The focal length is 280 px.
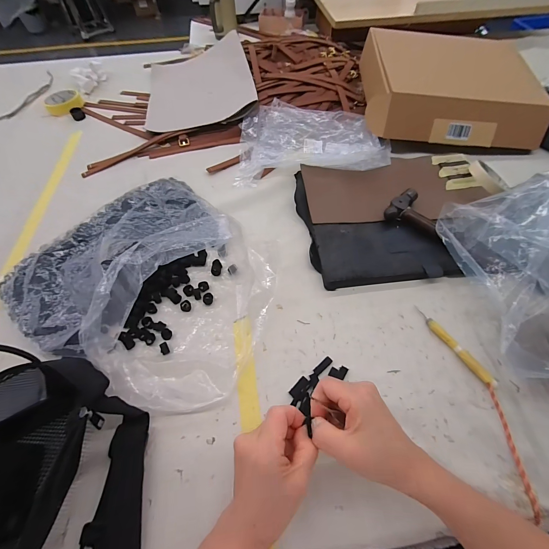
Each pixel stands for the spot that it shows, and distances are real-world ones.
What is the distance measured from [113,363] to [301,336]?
248 millimetres

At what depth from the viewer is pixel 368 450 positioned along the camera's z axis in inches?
8.81

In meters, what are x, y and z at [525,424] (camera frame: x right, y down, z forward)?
(0.304, 0.182, 0.338)

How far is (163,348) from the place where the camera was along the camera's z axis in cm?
37.9

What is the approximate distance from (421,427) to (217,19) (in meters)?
1.288

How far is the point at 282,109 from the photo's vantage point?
64.0 centimetres

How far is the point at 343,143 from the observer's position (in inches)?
24.42

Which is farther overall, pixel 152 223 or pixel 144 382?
pixel 152 223

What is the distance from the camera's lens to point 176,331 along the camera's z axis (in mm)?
400

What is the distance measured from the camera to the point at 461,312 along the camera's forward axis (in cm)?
41.9

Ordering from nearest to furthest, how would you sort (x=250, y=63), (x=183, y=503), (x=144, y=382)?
(x=183, y=503)
(x=144, y=382)
(x=250, y=63)

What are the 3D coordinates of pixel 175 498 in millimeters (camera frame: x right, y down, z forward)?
(-106, 240, 299)

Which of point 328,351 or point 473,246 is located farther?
point 473,246

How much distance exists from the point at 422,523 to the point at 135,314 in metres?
0.424

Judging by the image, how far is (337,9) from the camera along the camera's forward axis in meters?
1.189

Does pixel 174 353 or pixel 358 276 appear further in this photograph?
pixel 358 276

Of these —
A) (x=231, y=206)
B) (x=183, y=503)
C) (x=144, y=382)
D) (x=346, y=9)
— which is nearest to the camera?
(x=183, y=503)

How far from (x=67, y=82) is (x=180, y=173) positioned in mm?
561

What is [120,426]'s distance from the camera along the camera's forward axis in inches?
12.62

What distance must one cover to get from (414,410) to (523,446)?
121 mm

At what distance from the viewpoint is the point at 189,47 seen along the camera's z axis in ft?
3.034

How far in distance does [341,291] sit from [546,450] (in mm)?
298

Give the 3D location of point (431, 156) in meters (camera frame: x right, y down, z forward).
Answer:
(0.330, -0.247, 0.587)
